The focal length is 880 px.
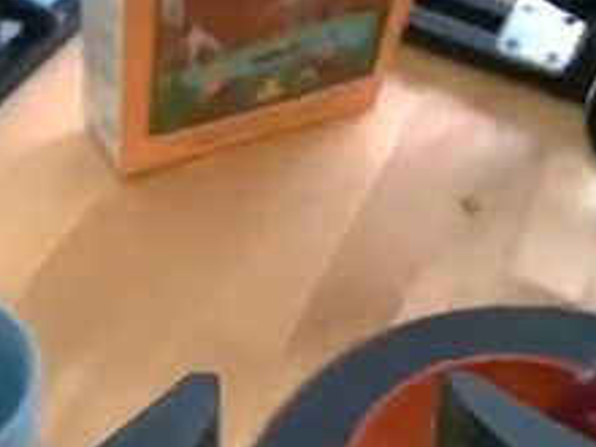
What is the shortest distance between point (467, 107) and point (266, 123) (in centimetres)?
16.1

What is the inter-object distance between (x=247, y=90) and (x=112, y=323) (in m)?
0.168

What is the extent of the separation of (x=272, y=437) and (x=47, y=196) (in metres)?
0.205

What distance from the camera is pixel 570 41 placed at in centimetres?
68.0

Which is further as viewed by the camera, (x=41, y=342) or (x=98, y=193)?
(x=98, y=193)

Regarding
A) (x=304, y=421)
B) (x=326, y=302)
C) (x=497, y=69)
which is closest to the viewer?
(x=304, y=421)

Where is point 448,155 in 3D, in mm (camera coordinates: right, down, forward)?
(101, -46, 605)

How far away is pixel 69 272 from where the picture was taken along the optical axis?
48.6cm

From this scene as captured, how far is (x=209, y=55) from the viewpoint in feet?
1.645

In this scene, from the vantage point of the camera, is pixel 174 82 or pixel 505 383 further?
pixel 174 82

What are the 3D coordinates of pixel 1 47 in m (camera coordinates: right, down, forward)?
(-0.206, -0.122, 0.599)

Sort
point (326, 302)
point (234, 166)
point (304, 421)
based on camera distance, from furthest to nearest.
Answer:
point (234, 166), point (326, 302), point (304, 421)

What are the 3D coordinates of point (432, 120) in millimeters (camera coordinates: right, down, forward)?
(93, -72, 628)

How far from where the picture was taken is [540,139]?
0.632 m

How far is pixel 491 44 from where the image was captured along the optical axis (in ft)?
2.208

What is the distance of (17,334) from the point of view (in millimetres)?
335

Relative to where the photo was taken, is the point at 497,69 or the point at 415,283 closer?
the point at 415,283

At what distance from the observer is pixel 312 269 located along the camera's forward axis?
51.6 centimetres

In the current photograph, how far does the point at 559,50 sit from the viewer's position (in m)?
0.671

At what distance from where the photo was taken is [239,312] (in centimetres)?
48.6

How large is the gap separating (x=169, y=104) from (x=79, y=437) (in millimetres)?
199

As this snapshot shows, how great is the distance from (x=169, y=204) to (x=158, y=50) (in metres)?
0.101

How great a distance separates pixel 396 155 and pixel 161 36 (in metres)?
0.195
